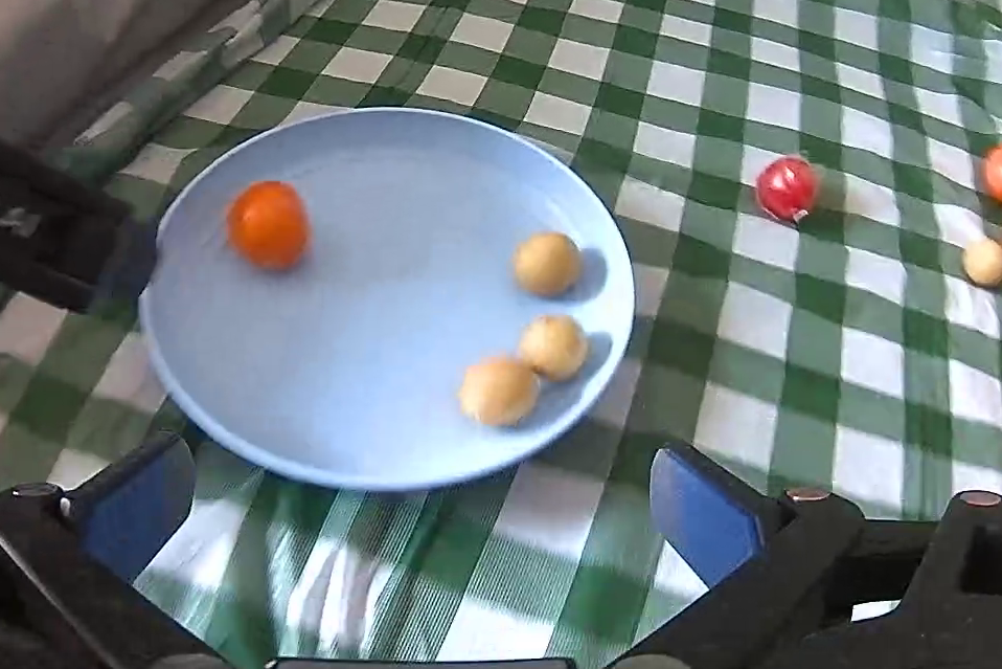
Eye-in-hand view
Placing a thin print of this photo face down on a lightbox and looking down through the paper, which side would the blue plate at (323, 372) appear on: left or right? right
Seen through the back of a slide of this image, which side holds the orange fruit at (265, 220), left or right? right
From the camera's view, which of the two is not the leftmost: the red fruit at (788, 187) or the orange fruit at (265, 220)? the red fruit
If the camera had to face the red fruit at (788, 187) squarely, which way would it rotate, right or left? right
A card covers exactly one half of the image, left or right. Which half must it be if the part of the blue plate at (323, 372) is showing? right
